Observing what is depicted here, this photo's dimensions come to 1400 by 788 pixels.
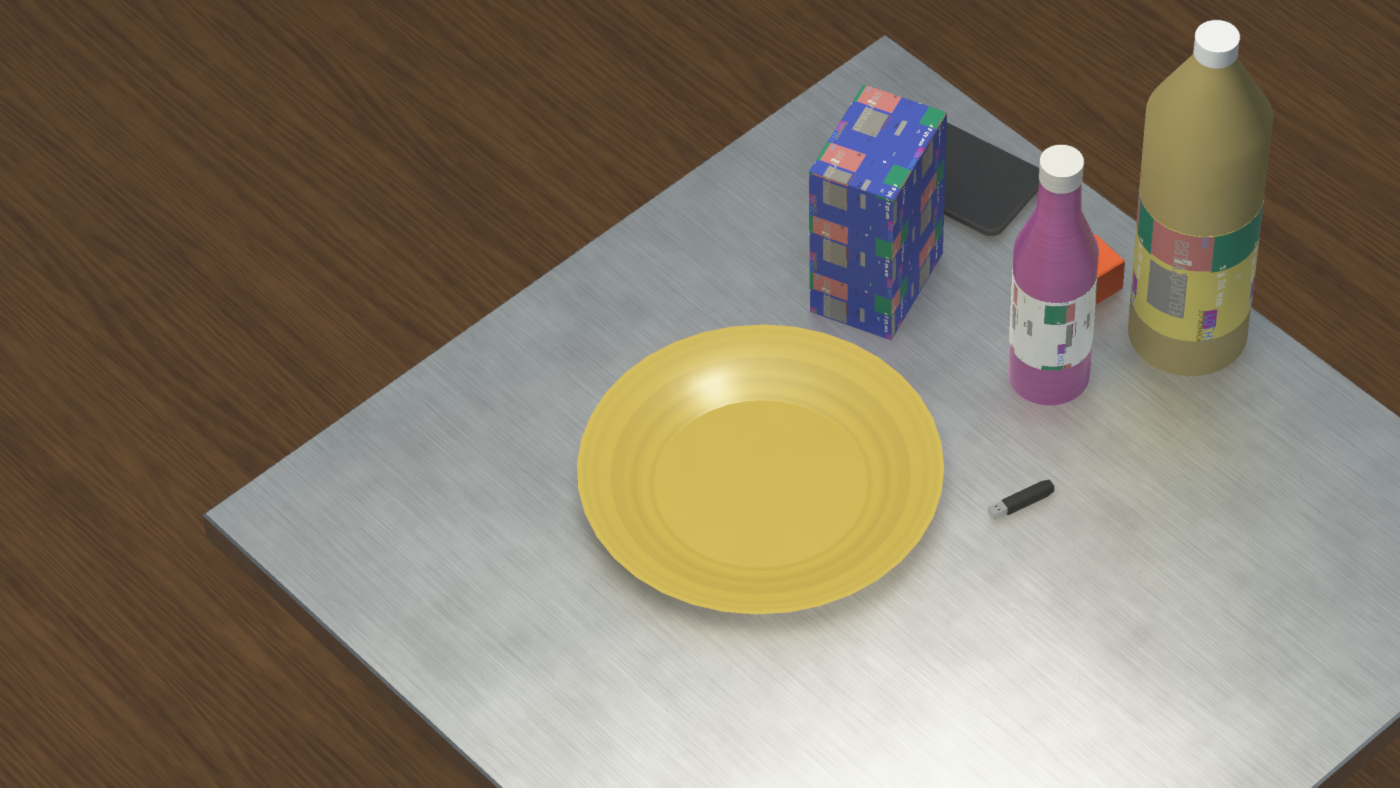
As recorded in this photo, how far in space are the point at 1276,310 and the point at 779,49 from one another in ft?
2.078

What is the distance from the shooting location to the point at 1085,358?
3.023 m

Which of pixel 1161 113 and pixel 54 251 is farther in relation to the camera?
pixel 54 251

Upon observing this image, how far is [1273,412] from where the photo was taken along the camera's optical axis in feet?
9.961

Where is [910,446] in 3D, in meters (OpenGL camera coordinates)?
(0.151, -0.038, -3.004)

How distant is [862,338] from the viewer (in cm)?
309.0

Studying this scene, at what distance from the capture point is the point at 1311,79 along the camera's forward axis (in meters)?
4.508

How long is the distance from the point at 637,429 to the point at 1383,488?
1.755ft

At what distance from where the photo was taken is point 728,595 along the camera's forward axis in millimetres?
2924

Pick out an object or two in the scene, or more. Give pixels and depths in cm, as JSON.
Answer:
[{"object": "plate", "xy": [760, 469], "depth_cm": 301.0}, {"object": "box", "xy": [877, 211], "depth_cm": 298.3}]

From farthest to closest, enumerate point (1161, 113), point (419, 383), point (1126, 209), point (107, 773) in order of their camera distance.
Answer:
point (1126, 209) > point (107, 773) > point (419, 383) > point (1161, 113)

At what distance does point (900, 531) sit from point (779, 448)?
0.400 ft

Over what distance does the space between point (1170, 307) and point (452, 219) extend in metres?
1.534

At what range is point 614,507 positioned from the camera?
2.977 metres

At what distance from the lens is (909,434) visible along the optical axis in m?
3.010

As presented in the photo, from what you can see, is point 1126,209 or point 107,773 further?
point 1126,209

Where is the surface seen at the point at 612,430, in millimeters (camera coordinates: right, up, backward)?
(-63, -26, -3019)

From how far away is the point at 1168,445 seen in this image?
301.9 centimetres
